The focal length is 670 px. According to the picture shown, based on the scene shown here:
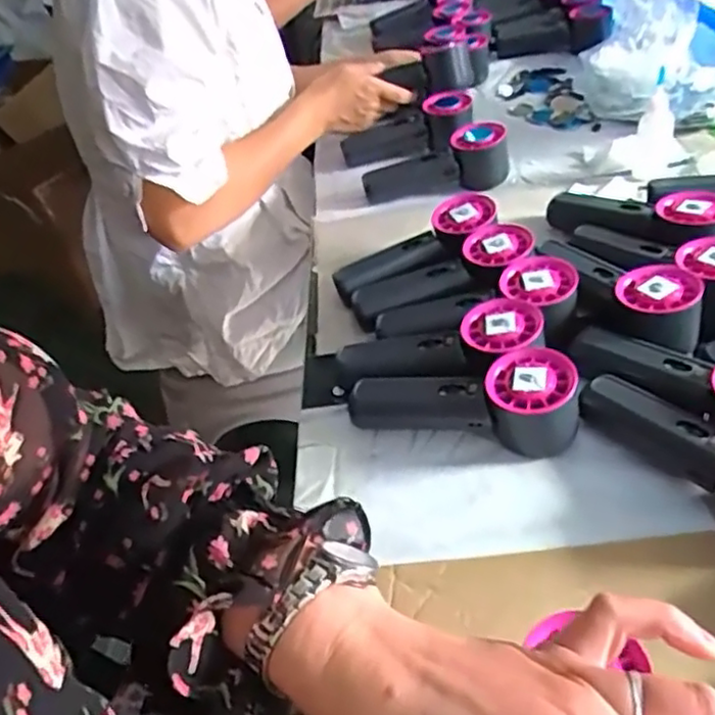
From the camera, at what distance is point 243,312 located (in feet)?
2.830

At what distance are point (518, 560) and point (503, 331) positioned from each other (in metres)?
0.158

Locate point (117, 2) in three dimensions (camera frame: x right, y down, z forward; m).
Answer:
(-0.211, -0.312, 0.585)

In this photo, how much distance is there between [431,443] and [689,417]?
0.168 meters

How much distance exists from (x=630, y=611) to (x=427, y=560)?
0.536 ft

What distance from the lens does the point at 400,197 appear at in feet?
2.391

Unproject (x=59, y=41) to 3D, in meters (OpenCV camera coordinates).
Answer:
(-0.290, -0.308, 0.648)

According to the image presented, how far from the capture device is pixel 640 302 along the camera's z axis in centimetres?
47.5

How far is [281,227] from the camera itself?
0.861 metres

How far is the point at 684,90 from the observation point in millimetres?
692

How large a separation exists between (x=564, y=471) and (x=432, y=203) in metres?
0.379

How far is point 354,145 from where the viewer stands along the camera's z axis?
824 mm

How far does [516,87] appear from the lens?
92.7cm

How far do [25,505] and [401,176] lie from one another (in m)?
0.570

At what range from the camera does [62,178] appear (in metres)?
1.660

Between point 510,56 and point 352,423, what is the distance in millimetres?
734

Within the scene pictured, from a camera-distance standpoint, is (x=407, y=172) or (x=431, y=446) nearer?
(x=431, y=446)

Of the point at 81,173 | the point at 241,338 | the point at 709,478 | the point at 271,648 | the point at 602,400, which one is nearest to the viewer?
the point at 271,648

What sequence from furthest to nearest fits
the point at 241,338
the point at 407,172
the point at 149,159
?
the point at 241,338 → the point at 407,172 → the point at 149,159

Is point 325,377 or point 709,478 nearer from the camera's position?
point 709,478

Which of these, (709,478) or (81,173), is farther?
(81,173)

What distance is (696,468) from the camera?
15.73 inches

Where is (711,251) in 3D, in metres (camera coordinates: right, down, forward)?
(0.266, -0.079, 0.501)
